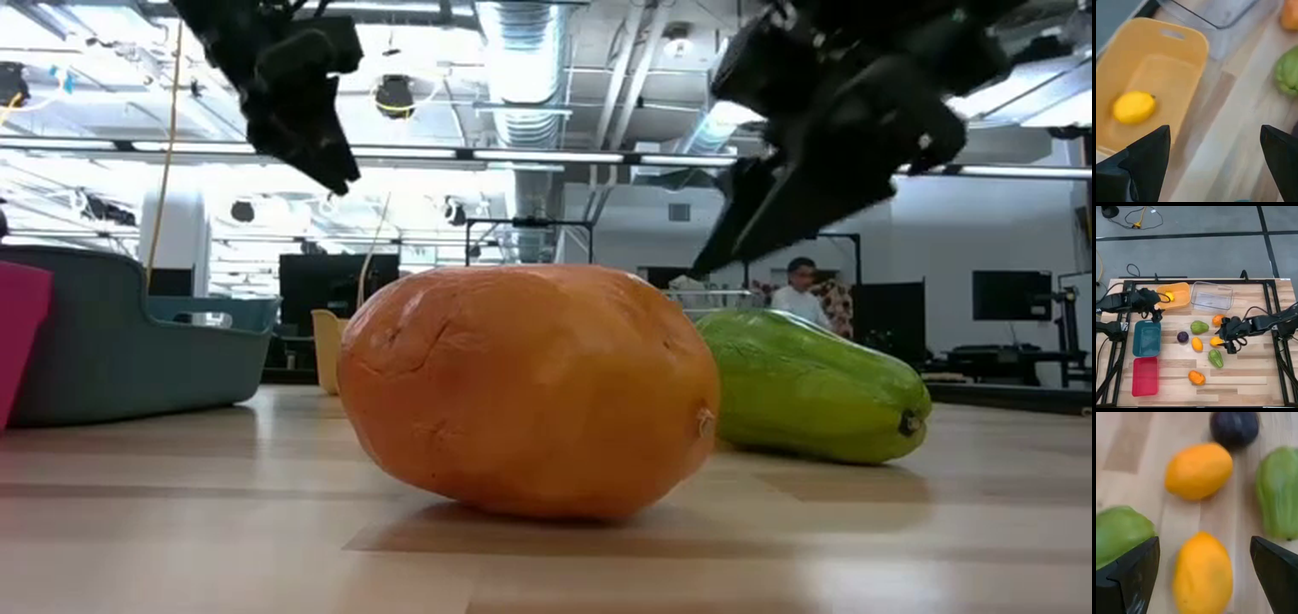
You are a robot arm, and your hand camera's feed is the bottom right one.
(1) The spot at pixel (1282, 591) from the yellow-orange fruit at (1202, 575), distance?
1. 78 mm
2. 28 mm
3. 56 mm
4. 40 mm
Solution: 1
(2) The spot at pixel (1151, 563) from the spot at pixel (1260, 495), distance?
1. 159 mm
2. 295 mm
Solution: 1
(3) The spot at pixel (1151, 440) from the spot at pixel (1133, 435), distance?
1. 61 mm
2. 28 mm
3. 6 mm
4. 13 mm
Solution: 2
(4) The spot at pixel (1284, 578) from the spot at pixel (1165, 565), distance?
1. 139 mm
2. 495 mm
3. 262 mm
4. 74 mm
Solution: 1
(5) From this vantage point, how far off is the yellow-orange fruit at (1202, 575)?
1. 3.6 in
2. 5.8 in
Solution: 2
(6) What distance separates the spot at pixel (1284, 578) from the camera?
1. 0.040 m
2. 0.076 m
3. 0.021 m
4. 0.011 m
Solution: 2
